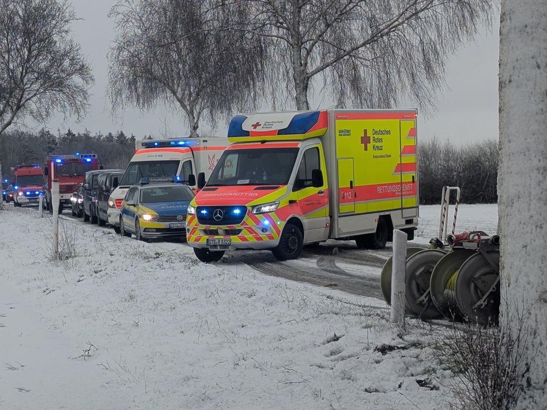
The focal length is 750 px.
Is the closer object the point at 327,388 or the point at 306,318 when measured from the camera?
the point at 327,388

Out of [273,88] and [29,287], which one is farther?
[273,88]

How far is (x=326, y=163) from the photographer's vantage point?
1543cm

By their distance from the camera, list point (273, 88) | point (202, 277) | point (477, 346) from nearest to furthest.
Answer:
point (477, 346) → point (202, 277) → point (273, 88)

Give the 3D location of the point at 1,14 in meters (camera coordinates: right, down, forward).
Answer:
(-13.01, -9.11, 35.62)

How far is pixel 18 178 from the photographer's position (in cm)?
5181

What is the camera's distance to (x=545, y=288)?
14.6 feet

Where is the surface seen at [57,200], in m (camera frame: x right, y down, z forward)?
(-4.66, -0.10, 16.06)

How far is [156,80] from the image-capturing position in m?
36.4

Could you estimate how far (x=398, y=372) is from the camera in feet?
18.0

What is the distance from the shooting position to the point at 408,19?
22.1m

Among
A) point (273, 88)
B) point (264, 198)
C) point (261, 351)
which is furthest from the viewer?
point (273, 88)

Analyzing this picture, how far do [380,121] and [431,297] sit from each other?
31.2ft

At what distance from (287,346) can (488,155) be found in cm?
4272

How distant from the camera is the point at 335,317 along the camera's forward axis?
772 cm

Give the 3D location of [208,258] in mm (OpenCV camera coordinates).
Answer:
(-1308, 1065, 14959)

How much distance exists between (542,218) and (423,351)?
177 cm

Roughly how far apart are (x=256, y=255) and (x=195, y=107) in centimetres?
2459

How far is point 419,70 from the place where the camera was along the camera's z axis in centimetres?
2214

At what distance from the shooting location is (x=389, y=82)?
22.4 m

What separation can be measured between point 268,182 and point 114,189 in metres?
11.3

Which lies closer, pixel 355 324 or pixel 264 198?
pixel 355 324

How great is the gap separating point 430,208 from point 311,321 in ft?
111
